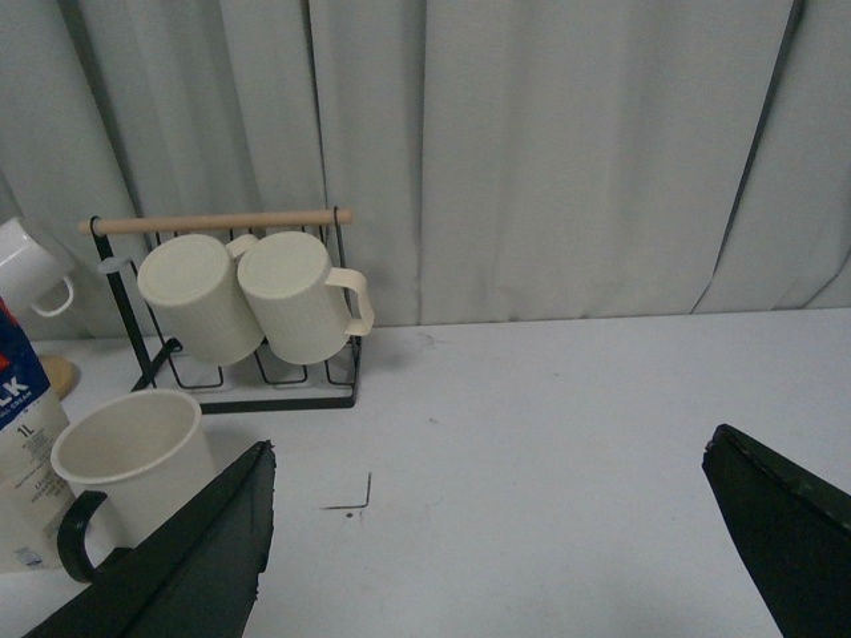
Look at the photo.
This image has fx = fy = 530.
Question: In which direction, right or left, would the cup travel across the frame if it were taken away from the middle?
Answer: left

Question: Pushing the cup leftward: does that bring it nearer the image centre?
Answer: no

